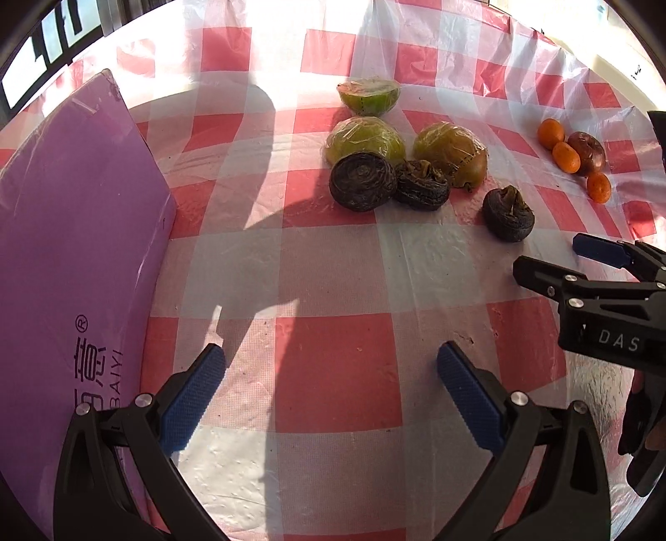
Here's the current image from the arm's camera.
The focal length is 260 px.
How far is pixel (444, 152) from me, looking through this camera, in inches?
roughly 6.3 in
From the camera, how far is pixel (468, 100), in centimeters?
roughly 24.1 cm
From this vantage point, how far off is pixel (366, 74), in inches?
roughly 8.9 in
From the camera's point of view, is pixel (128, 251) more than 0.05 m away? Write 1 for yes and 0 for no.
1
